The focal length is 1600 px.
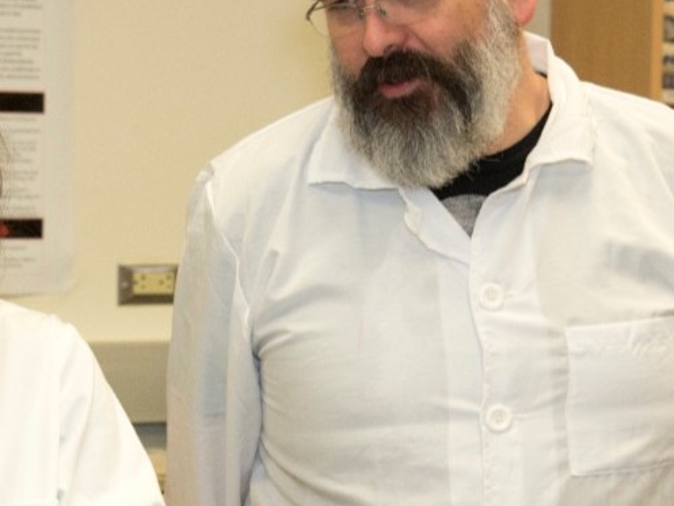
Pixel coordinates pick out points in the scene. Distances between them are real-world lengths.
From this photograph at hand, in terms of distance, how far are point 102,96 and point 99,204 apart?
0.19m

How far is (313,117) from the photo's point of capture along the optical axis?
1.96 meters

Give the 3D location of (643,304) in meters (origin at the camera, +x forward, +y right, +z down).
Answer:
(1.82, 0.34, 0.06)

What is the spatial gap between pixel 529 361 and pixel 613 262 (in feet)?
0.53

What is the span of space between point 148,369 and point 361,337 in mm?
1114

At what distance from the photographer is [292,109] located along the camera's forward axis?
9.83ft

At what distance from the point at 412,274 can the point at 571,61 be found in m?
1.35

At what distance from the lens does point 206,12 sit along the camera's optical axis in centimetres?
292

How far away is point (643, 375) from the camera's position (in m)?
1.79

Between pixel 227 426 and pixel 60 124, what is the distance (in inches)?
42.6

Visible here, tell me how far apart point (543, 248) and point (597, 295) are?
3.0 inches

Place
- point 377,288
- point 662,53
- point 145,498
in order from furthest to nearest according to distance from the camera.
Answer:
point 662,53 → point 377,288 → point 145,498

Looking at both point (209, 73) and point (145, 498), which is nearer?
point (145, 498)

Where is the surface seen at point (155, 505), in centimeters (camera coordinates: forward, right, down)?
(154, -17, 24)

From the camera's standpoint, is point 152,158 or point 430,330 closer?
point 430,330

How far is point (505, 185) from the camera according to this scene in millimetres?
1846

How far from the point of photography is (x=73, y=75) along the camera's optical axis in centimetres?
284

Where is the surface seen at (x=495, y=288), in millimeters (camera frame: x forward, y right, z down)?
(1766, 171, 38)

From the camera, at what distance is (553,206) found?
1.83 m

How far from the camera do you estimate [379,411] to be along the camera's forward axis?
1.76 meters

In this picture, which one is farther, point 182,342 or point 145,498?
point 182,342

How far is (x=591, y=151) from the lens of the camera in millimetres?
1839

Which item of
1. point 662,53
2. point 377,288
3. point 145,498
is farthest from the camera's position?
point 662,53
